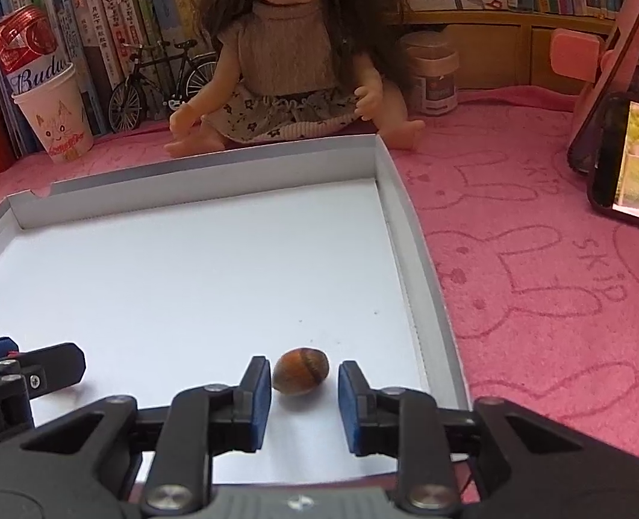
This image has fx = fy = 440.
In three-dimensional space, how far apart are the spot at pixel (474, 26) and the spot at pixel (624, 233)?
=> I get 0.262 metres.
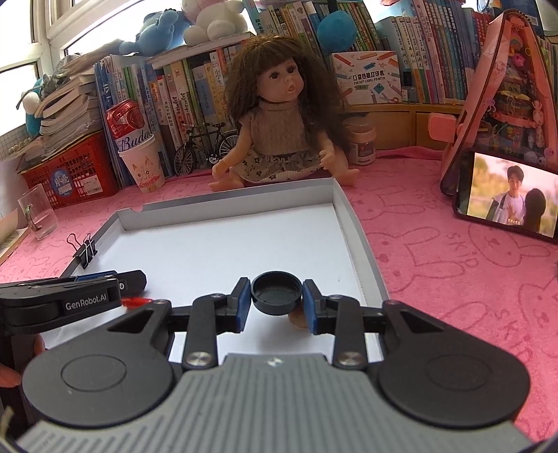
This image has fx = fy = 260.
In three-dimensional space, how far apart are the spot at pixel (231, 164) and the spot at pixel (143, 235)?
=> I get 0.164 metres.
